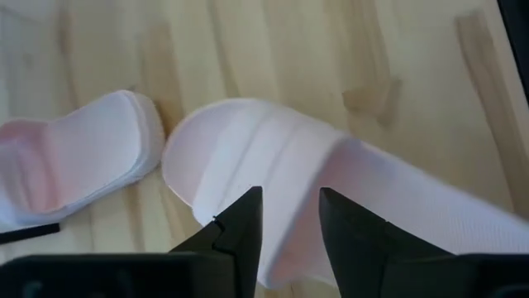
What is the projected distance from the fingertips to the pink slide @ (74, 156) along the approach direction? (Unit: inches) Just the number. 6.3
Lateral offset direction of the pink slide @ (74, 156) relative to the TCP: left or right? left
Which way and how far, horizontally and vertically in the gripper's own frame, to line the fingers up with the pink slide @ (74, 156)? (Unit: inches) 8.3 to the left, then 1.7 down
